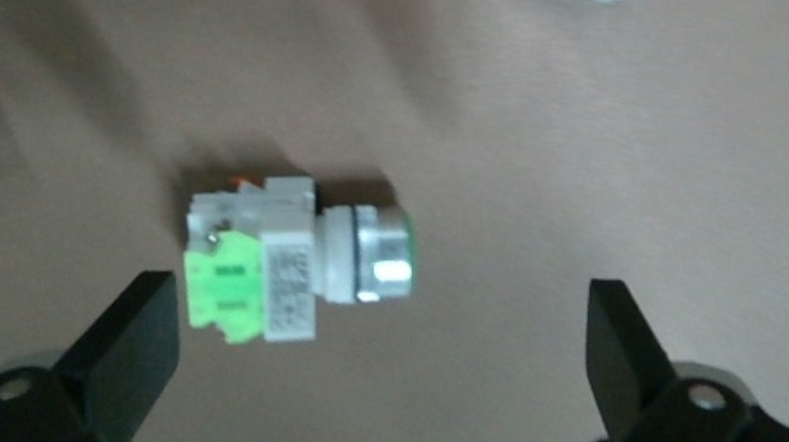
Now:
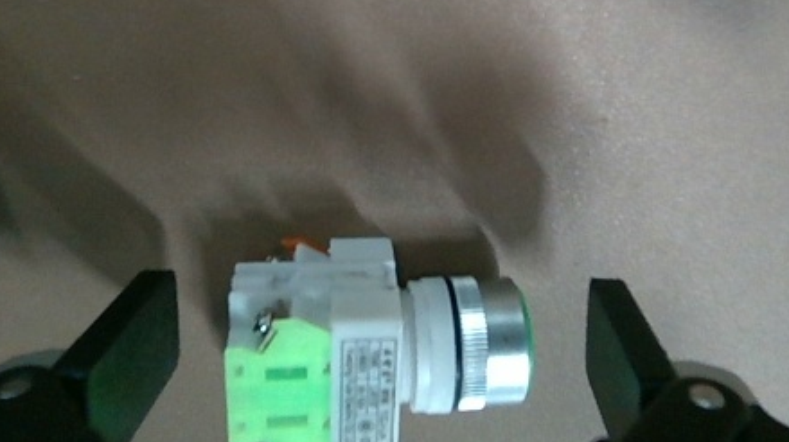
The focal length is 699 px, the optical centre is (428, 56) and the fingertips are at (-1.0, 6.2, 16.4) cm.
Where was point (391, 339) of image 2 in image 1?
[304, 246]
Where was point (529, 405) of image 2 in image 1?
[413, 298]
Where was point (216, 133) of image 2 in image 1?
[178, 99]
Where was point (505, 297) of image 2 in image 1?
[395, 219]
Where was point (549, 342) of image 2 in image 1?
[431, 251]
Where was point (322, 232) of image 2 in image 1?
[259, 172]
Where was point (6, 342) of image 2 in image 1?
[24, 254]
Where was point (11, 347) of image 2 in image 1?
[28, 257]
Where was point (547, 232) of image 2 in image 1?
[433, 173]
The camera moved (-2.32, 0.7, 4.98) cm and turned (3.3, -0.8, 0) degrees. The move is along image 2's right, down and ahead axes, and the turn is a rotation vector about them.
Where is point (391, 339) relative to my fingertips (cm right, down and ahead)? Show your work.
In image 1: (304, 246)
Lens distortion: small
Without the rotation = (304, 246) rotated by (-3.3, 0.8, 0) degrees = (312, 289)
Parallax in x = 312 − 391 = -79 px
Pixels from centre = 312 − 428 = -116 px
Depth = (focal length × move right − pixels from centre × move ahead) / parallax = (699 × (-2.32) − (-116) × 4.98) / (-79) = (-1621.68 − (-577.68)) / (-79) = -1044 / (-79) = 13.2 cm
Right of the camera = (x − centre x) × depth / focal length = (391 − 428) × 13.2 / 699 = -0.7 cm
Down from the camera = (y − centre y) × depth / focal length = (339 − 56) × 13.2 / 699 = 5.3 cm
Offset = (right, down, depth) − fingertips = (-0.7, 5.3, 13.2) − (-1.0, 6.2, 16.4) = (0.3, -0.9, -3.2) cm
Between the fingers? maybe
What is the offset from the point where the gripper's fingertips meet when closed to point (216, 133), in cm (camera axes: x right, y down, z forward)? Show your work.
In image 1: (178, 99)
Lens distortion: small
Without the rotation = (178, 99) rotated by (-3.3, 0.8, 0) degrees = (188, 139)
Parallax in x = 188 − 216 = -28 px
Pixels from centre = 188 − 428 = -240 px
Depth = (focal length × move right − pixels from centre × move ahead) / parallax = (699 × (-2.32) − (-240) × 4.98) / (-28) = (-1621.68 − (-1195.2)) / (-28) = -426.48 / (-28) = 15.2 cm
Right of the camera = (x − centre x) × depth / focal length = (216 − 428) × 15.2 / 699 = -4.6 cm
Down from the camera = (y − centre y) × depth / focal length = (133 − 56) × 15.2 / 699 = 1.7 cm
Offset = (right, down, depth) − fingertips = (-4.6, 1.7, 15.2) − (-1.0, 6.2, 16.4) = (-3.6, -4.5, -1.2) cm
Between the fingers? no
